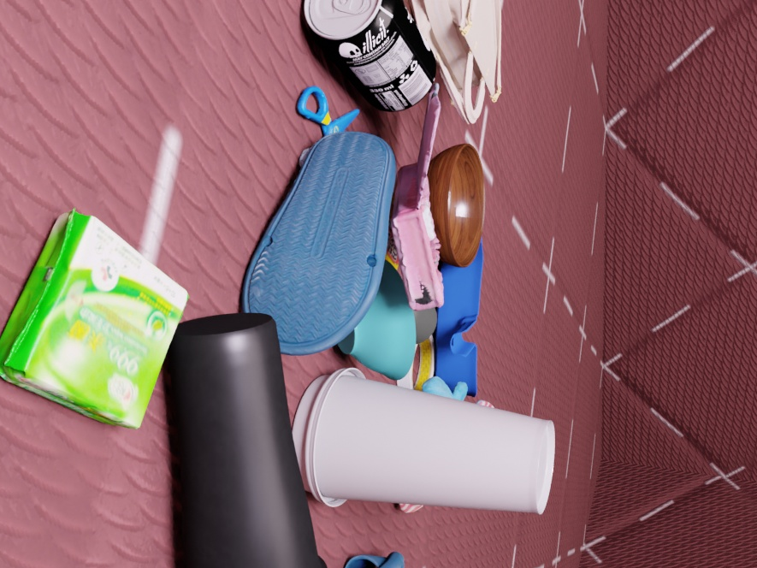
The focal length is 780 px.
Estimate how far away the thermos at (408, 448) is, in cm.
72.1
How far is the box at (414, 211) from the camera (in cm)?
74.6
